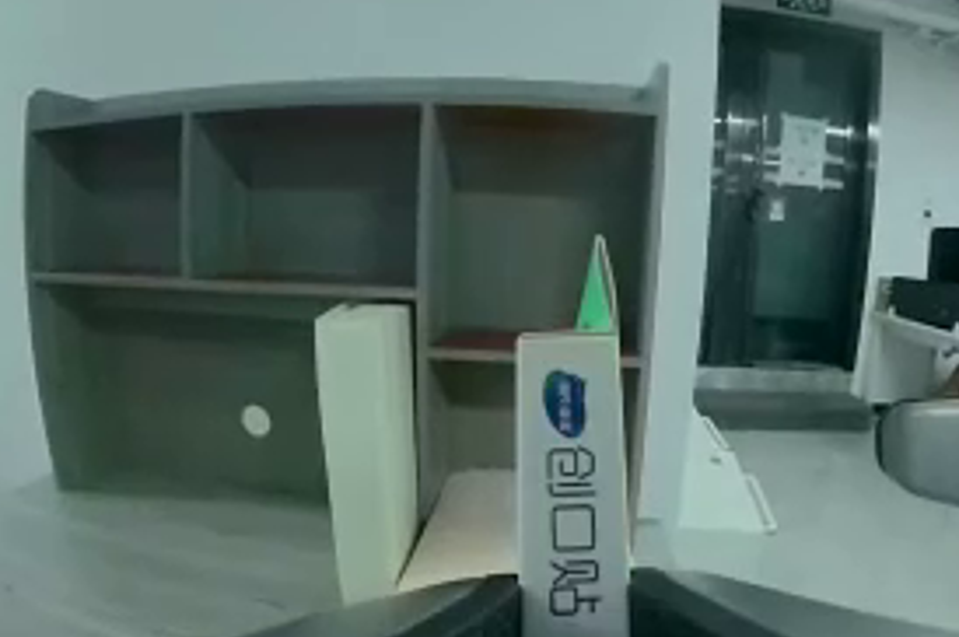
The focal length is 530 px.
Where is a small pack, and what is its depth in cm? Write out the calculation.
Position in the image: (572, 519)
Opposite edges: (521, 559), (629, 556)
Apparent span = √((629 − 521)² + (559 − 556)²) = 108 px
True span ≈ 2.3 cm
Distance = focal length × true span ÷ apparent span = 530 × 2.3 ÷ 108 = 11.3 cm
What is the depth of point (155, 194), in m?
0.66
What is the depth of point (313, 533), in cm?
65.4
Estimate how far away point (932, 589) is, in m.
1.60
